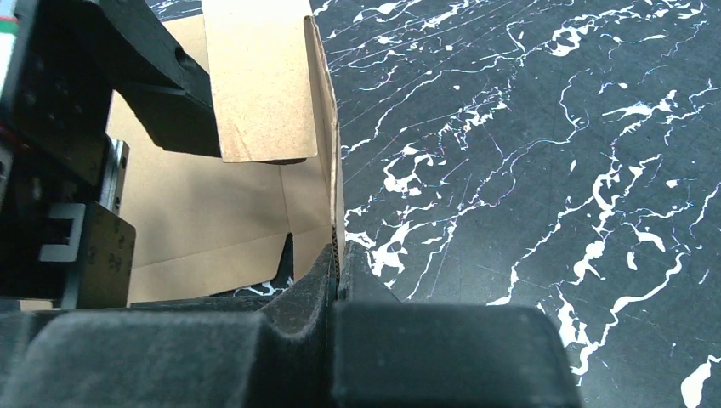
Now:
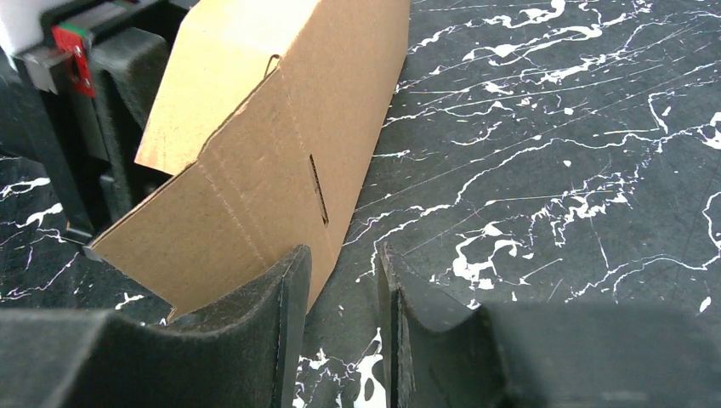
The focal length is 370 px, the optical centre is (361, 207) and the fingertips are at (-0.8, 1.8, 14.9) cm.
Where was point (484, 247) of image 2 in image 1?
[406, 165]
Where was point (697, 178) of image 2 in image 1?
[551, 79]
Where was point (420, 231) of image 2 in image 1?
[350, 165]
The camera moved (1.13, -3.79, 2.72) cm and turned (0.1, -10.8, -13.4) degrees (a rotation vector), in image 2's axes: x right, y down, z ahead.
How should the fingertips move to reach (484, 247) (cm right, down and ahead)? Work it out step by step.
Match in image 1: (406, 165)
Lens distortion: small
Without the rotation = (406, 165) rotated by (-0.1, 10.8, 13.4) degrees = (488, 184)
Disparity in y = 184 - 247 = -63 px
Pixels from centre = 184 - 207 = -23 px
Depth = (focal length · move down - pixels from centre · move ahead) / disparity = (370 · (-3.79) - (-23) · 2.72) / (-63) = (-1402.3 - (-62.56)) / (-63) = -1339.74 / (-63) = 21.3 cm
Right of the camera = (x - centre x) · depth / focal length = (484 - 361) · 21.3 / 370 = 7.1 cm
Down from the camera = (y - centre y) · depth / focal length = (247 - 207) · 21.3 / 370 = 2.3 cm
From the fingertips = (right, down, depth) - fingertips = (7.1, 2.3, 21.3) - (-0.8, 1.8, 14.9) = (7.9, 0.5, 6.4) cm
If I closed now, would that point be between the fingertips? no
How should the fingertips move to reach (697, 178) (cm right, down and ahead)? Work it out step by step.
Match in image 1: (551, 79)
Lens distortion: small
Without the rotation = (551, 79) rotated by (-0.1, 10.8, 13.4) degrees = (679, 125)
Disparity in y = 125 - 178 = -53 px
Pixels from centre = 125 - 207 = -82 px
Depth = (focal length · move down - pixels from centre · move ahead) / disparity = (370 · (-3.79) - (-82) · 2.72) / (-53) = (-1402.3 - (-223.04)) / (-53) = -1179.26 / (-53) = 22.3 cm
Right of the camera ≈ 20.6 cm
Down from the camera ≈ -1.8 cm
From the fingertips = (right, down, depth) - fingertips = (20.6, -1.8, 22.3) - (-0.8, 1.8, 14.9) = (21.4, -3.6, 7.4) cm
If I closed now, would that point be between the fingertips? no
